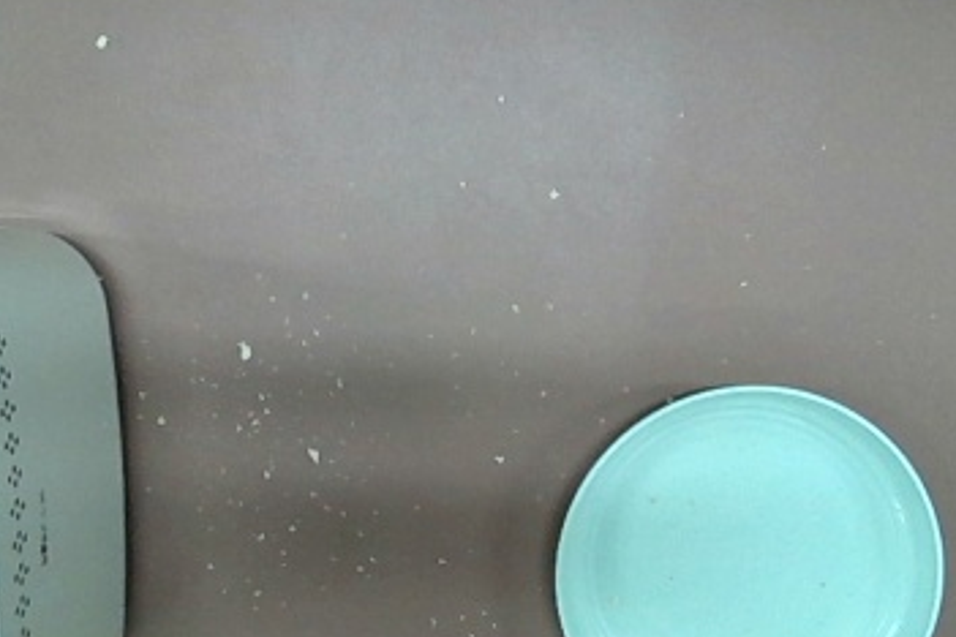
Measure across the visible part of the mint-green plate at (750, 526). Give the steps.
True size ≈ 19.9 cm
Edge pixels: (556, 560), (940, 577)
Apparent size = √((940 - 556)² + (577 - 560)²) = 384 px
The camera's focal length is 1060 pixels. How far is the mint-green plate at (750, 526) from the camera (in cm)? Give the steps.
Distance from the camera = focal length × true size / apparent size = 1060 × 19.9 / 384 = 54.9 cm
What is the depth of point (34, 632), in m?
0.43
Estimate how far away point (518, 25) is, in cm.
54.5
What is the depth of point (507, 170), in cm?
55.0
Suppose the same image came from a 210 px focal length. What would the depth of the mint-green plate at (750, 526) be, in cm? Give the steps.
Distance from the camera = focal length × true size / apparent size = 210 × 19.9 / 384 = 10.9 cm
